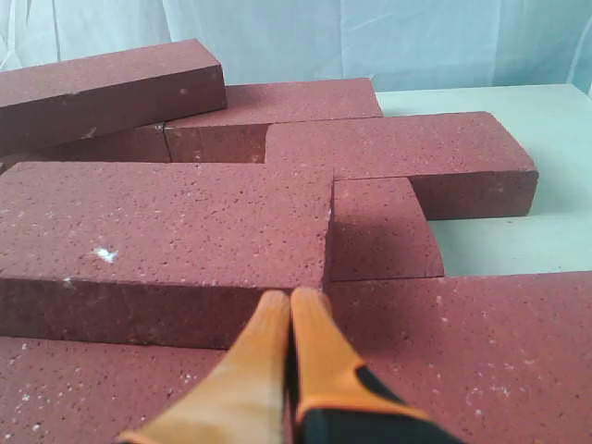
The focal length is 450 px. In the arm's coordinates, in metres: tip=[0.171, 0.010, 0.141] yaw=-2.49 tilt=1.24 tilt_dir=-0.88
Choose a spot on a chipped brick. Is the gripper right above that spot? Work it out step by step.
Chipped brick: pixel (167, 227)
Going straight down, the gripper lands: below the image
Error right in the image ≈ -0.079 m
Error up in the image ≈ 0.124 m
Image right, in the arm's axes = (cos(yaw), sin(yaw)) = (cos(-2.49), sin(-2.49)) = (-0.795, -0.606)
Image up, in the arm's axes = (-sin(yaw), cos(yaw)) = (0.606, -0.795)
Move = error right × image right + error up × image up = -0.079 × (-0.795, -0.606) + 0.124 × (0.606, -0.795) = (0.138, -0.051) m
New position = tip + move = (0.171, 0.010) + (0.138, -0.051) = (0.309, -0.041) m
Length of the move = √(0.138² + (-0.051)²) = 0.147 m
Lined up (within 0.02 m)? 0.147 ≥ 0.02, so no
